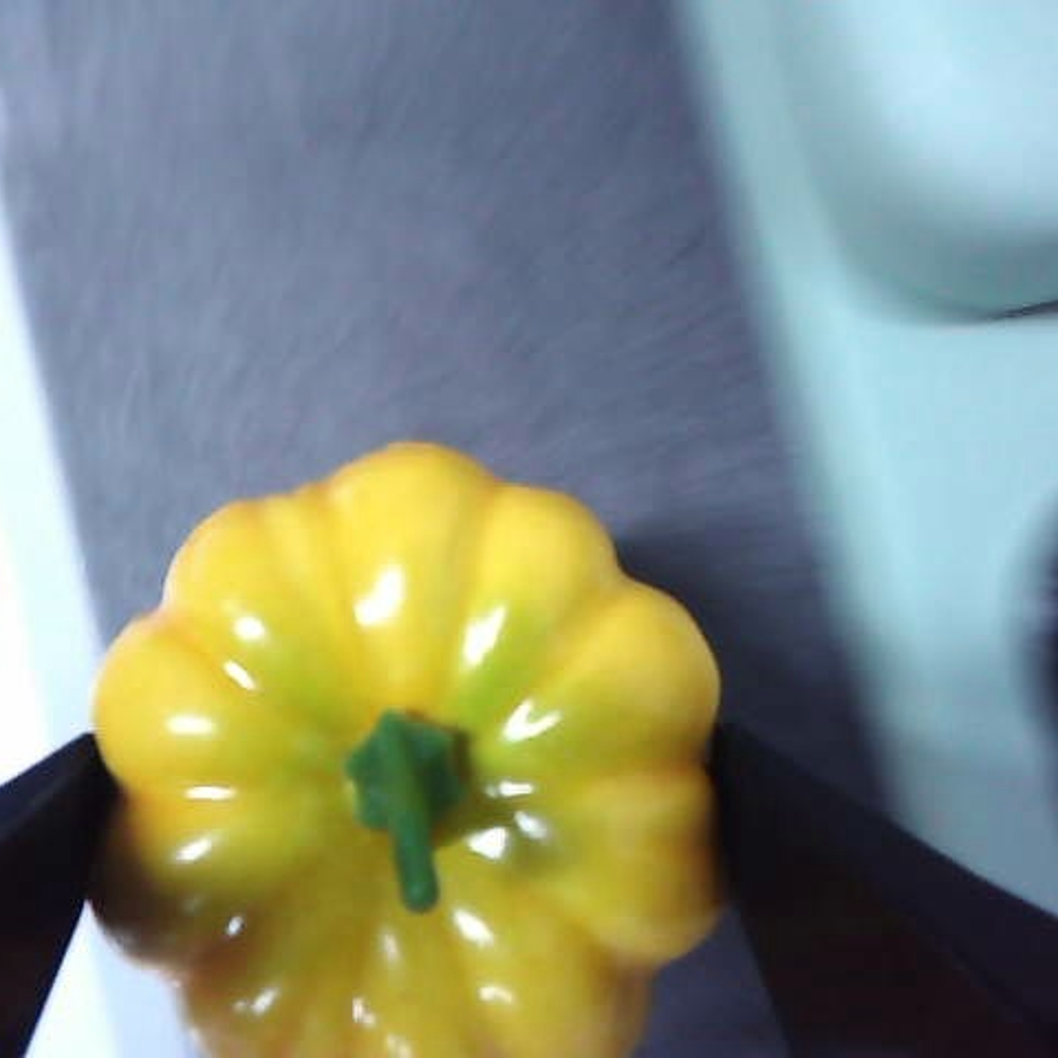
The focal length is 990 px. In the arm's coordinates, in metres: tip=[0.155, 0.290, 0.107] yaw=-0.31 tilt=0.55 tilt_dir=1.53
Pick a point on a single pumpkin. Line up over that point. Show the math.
Single pumpkin: pixel (411, 772)
Going straight down, the gripper lands at: (413, 764)
Offset right in the image ~ 0.003 m
Offset up in the image ~ 0.001 m
Image right, in the arm's axes = (cos(yaw), sin(yaw)) = (cos(-0.31), sin(-0.31)) = (0.952, -0.305)
Image up, in the arm's axes = (-sin(yaw), cos(yaw)) = (0.305, 0.952)
Move = offset right * image right + offset up * image up = 0.003 * (0.952, -0.305) + 0.001 * (0.305, 0.952) = (0.003, 0.000) m
Target = tip + move = (0.155, 0.290) + (0.003, 0.000) = (0.158, 0.290) m
Distance to move = sqrt(0.003**2 + 0.000**2) = 0.003 m
Lined up to begin with (within 0.02 m)? 0.003 < 0.02, so yes
